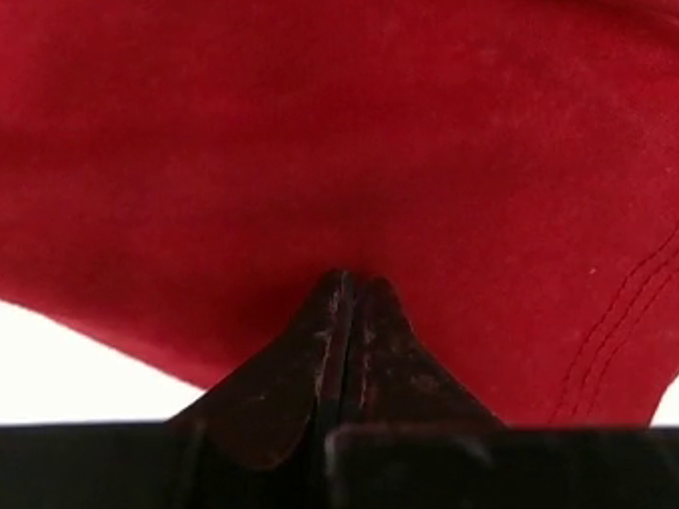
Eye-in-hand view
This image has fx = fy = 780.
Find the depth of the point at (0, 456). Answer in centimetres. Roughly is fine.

4 centimetres, roughly.

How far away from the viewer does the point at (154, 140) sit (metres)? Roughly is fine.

Around 0.14 metres.

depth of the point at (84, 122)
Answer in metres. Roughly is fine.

0.14 metres from the camera.

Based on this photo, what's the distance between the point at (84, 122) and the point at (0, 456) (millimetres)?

Around 109 millimetres.

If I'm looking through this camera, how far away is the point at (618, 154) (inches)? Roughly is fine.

That's 5 inches.

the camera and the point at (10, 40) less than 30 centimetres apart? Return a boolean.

True

